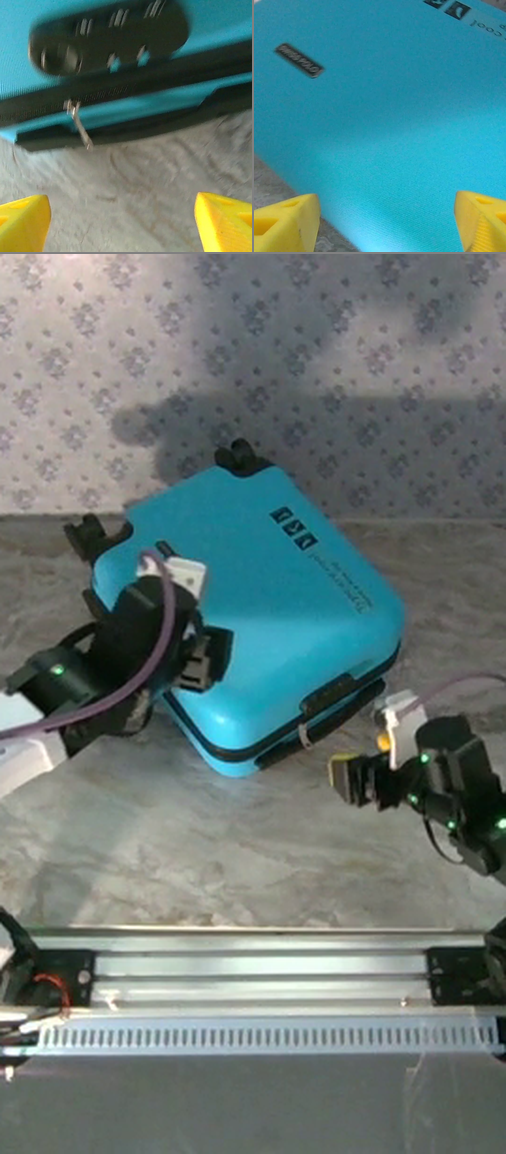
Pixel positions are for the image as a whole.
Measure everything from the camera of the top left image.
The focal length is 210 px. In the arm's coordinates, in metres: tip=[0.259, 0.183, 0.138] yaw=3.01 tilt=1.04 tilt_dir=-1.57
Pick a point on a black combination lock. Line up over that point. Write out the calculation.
Black combination lock: at (109, 34)
Spot straight below the gripper: (150, 232)
Offset right in the picture ≈ 0.005 m (as if seen from straight overhead; perspective puts the point's pixel left of the landing spot)
Offset up in the picture ≈ 0.070 m
Picture right, in the arm's axes = (cos(yaw), sin(yaw)) = (cos(3.01), sin(3.01)) = (-0.991, 0.131)
Picture up, in the arm's axes = (-sin(yaw), cos(yaw)) = (-0.131, -0.991)
Move = offset right × picture right + offset up × picture up = 0.005 × (-0.991, 0.131) + 0.070 × (-0.131, -0.991) = (-0.014, -0.069) m
New position = tip + move = (0.259, 0.183) + (-0.014, -0.069) = (0.245, 0.114) m
Length of the move = √((-0.014)² + (-0.069)²) = 0.070 m
Lined up before moving (within 0.02 m)? 0.070 ≥ 0.02, so no
